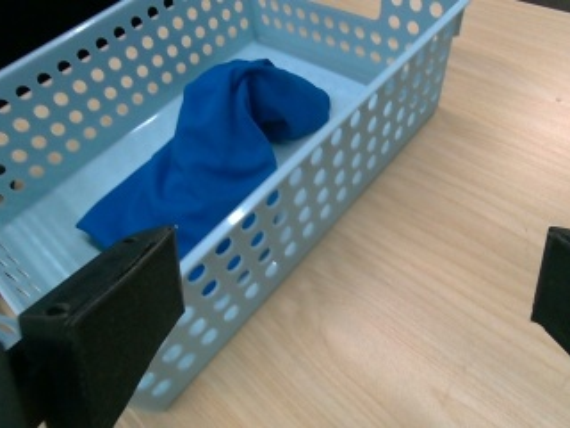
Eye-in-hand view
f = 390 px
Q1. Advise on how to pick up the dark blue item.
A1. Pinch a raised fold of the soft fabric and lift it straight up, clear of the basket's sides.

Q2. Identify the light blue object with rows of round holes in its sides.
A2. It is a plastic basket.

Q3. What distance is the surface at 20,271 from the camera at?
A3. Approx. 24.2 centimetres.

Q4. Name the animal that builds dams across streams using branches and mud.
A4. The beaver builds dams from branches and mud.

Q5. How much distance separates the camera from the cloth @ 218,161?
A5. Approx. 23.1 centimetres.

Q6. depth check: the surface at 544,127 beyond the surface at 444,391? (yes/no)
A6. Yes.

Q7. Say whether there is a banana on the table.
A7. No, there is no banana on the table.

